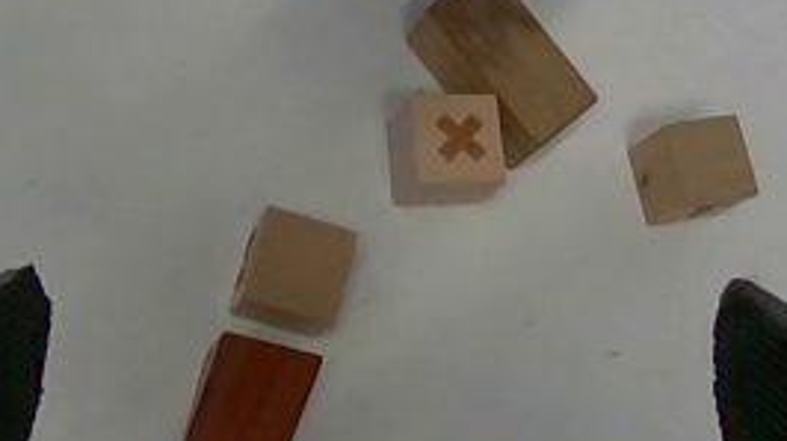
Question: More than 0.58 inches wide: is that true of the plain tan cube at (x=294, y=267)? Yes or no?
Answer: yes

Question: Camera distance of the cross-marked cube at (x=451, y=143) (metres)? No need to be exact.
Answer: approximately 0.37 metres

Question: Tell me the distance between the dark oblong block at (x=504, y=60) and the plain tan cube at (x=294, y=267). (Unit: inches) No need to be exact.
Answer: approximately 4 inches

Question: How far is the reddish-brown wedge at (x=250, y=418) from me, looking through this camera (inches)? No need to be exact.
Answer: approximately 13 inches

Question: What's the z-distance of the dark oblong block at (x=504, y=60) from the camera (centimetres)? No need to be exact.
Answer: approximately 38 centimetres

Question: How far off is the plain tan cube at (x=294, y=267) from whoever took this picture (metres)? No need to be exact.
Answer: approximately 0.34 metres

